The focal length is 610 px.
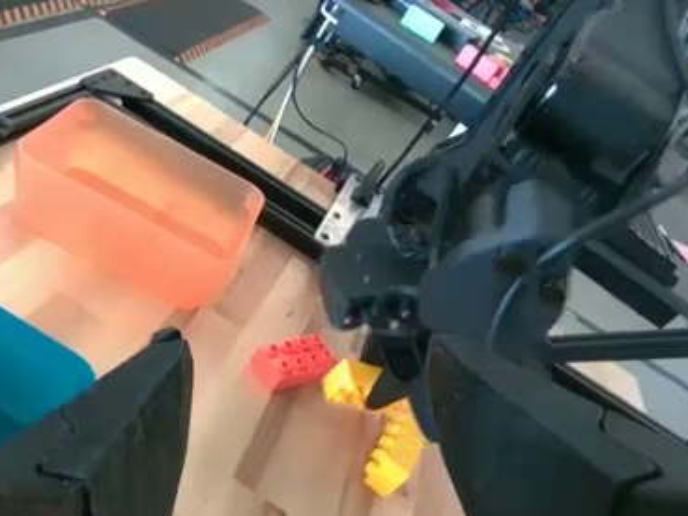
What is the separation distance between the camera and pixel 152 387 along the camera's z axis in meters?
0.078

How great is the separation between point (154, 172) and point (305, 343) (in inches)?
8.70

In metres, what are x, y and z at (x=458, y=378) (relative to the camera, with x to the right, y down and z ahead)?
(0.017, 0.018, 0.096)

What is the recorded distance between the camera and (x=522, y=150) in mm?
329

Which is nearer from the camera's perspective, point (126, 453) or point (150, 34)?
point (126, 453)

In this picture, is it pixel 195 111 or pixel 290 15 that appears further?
pixel 290 15

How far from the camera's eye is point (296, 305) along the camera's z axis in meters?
0.561

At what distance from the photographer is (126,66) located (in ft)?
2.375

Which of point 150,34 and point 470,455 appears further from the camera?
point 150,34

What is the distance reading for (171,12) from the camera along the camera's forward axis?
3.222 m

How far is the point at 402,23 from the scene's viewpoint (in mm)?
998

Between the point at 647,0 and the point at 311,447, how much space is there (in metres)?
0.350

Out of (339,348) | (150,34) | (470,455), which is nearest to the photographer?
(470,455)

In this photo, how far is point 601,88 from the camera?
1.036 feet

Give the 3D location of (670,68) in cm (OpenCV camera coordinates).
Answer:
(16.5, -9.7, 33.4)

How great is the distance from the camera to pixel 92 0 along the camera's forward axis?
2826 millimetres

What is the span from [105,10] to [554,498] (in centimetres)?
325.9

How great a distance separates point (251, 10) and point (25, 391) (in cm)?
398.7

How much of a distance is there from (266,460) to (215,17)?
3525 mm

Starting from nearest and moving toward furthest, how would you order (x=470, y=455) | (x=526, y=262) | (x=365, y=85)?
(x=470, y=455)
(x=526, y=262)
(x=365, y=85)

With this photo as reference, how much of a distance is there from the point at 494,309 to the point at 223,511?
0.209 m

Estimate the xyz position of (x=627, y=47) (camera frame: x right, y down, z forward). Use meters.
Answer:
(0.142, -0.107, 0.328)

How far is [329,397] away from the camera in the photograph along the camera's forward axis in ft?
1.538
